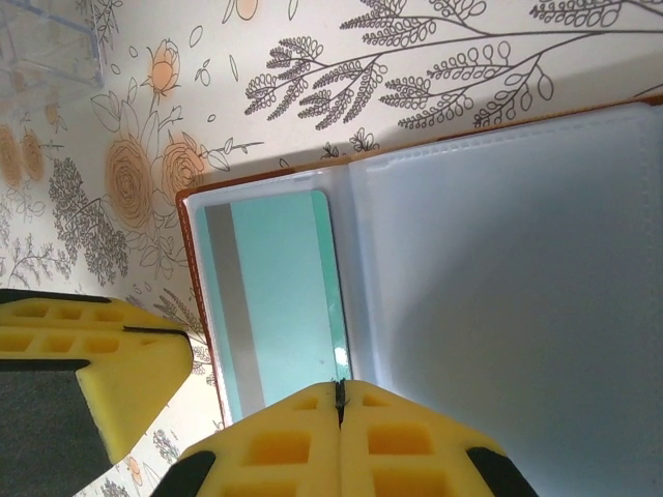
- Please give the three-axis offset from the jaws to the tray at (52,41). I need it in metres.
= left 0.136, up 0.080, forward 0.147
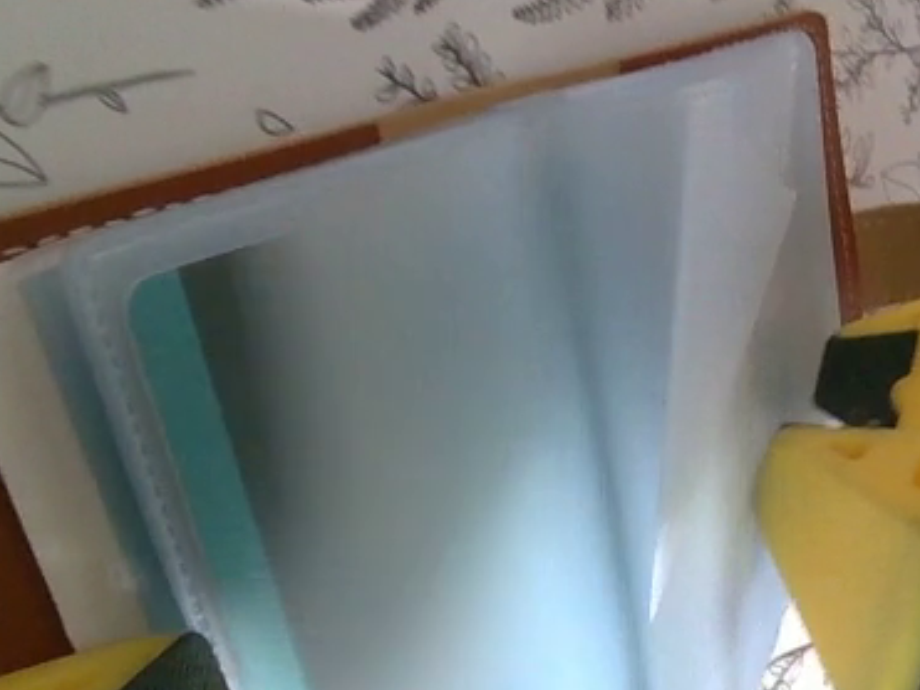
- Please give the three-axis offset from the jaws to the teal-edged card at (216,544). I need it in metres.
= left 0.040, up 0.004, forward 0.014
